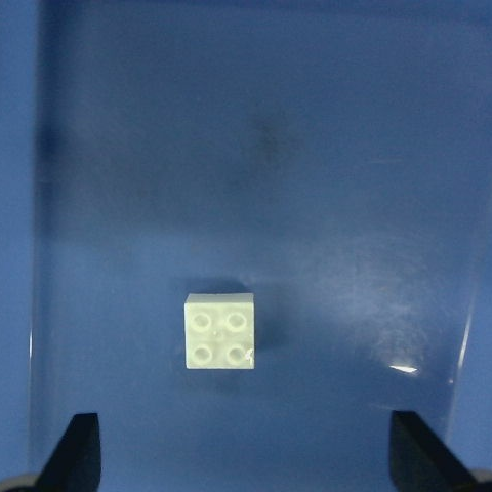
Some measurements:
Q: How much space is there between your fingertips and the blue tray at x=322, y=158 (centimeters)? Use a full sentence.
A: The distance from the fingertips to the blue tray is 15.2 cm.
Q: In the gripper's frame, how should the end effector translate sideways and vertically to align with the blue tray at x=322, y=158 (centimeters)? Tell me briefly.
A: Go 4.9 cm to the right and 9.5 cm up.
